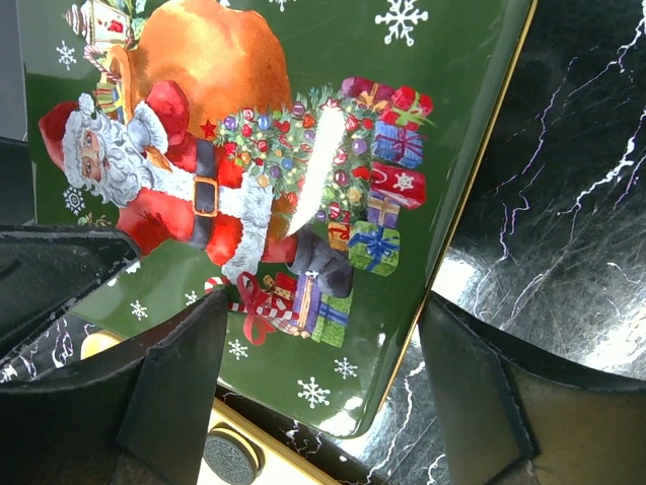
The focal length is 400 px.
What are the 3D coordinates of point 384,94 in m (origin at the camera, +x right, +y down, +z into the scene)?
(0.017, -0.039, 0.106)

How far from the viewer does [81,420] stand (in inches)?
2.37

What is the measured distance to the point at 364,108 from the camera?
109 mm

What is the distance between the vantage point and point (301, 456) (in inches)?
10.29

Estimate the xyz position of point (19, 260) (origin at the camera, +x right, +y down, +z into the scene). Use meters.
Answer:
(-0.092, 0.005, 0.120)

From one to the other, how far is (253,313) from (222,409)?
0.15 meters

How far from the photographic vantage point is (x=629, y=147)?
13.6 cm

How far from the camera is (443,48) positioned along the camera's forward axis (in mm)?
98

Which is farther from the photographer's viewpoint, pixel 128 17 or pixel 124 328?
pixel 124 328

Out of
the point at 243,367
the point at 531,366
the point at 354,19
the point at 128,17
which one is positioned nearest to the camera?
the point at 531,366

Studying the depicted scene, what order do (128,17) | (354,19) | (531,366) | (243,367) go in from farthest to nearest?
(243,367)
(128,17)
(354,19)
(531,366)

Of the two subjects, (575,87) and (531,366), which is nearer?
(531,366)

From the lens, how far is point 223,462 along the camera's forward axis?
0.27 m

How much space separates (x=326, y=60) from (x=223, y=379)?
12.5cm

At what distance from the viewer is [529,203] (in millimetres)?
155

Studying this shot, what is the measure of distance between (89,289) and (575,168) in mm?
181

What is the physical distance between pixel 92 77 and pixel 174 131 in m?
0.04

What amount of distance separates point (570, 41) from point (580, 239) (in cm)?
7.2

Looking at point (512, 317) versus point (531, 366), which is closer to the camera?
point (531, 366)

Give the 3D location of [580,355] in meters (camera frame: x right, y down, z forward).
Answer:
(0.109, 0.048, 0.165)

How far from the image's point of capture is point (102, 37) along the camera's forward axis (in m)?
0.13

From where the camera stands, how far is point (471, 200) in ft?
0.54

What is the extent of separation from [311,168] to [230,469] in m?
0.24
